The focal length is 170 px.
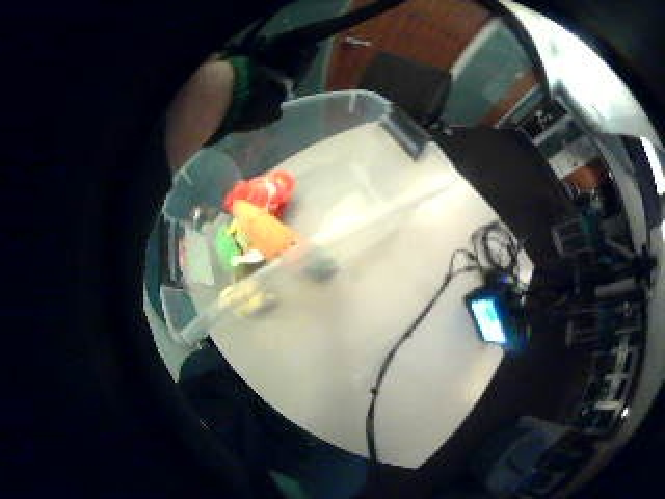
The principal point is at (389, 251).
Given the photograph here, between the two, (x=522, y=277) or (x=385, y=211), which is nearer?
(x=385, y=211)

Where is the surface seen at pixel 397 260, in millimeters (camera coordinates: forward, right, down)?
(356, 17, 20)

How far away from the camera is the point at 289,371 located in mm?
250

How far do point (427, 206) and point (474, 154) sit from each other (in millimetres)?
1449

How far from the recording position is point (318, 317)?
0.299 m

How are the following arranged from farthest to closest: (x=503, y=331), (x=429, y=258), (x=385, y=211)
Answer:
(x=429, y=258) > (x=503, y=331) > (x=385, y=211)

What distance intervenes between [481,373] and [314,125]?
0.635m

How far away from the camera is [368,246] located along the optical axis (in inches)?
13.89

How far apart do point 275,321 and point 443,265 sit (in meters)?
0.383

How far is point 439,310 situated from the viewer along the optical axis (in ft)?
1.106

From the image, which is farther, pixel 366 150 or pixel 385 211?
pixel 366 150

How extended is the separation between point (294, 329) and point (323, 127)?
1.299 feet

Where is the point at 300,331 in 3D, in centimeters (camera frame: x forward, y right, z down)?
(28.3, -17.7, 15.9)

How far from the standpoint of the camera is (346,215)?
320mm

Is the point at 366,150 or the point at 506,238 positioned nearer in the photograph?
the point at 366,150

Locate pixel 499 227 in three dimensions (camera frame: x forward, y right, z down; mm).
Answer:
(415, 311, -68)

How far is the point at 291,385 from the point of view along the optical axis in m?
0.238

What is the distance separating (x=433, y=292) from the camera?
0.345 metres

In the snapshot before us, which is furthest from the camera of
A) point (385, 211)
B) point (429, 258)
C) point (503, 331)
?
point (429, 258)

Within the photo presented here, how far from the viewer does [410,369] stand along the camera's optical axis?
29.0cm

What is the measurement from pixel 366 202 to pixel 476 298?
0.297 metres

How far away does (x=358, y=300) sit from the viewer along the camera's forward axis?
321 mm

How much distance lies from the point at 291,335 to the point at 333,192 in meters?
0.306
